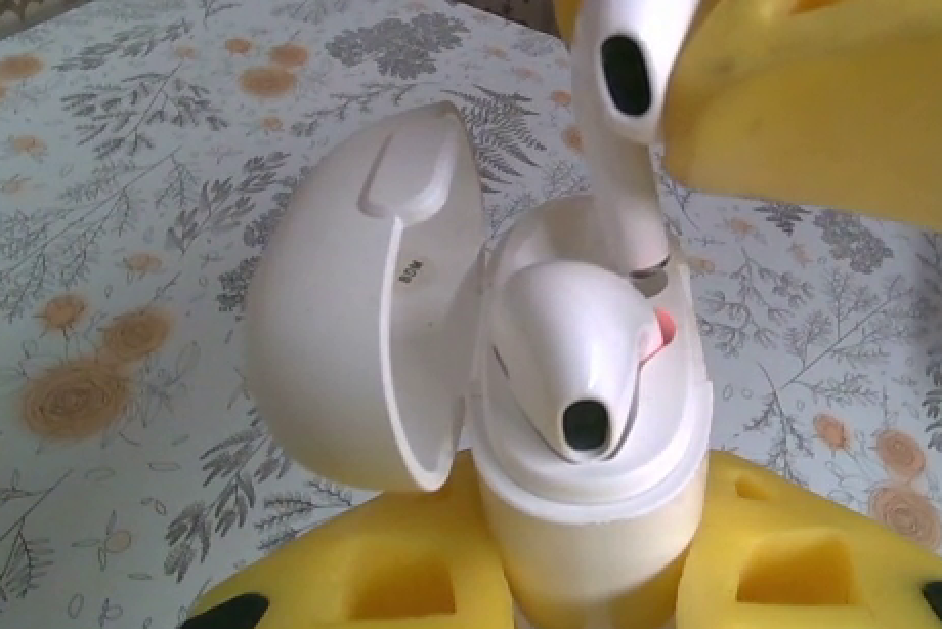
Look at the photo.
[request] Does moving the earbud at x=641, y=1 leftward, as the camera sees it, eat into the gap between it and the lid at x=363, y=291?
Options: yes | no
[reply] yes
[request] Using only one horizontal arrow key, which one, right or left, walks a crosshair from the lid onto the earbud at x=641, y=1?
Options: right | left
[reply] right
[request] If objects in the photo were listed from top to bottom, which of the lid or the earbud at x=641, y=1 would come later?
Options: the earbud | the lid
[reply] the lid
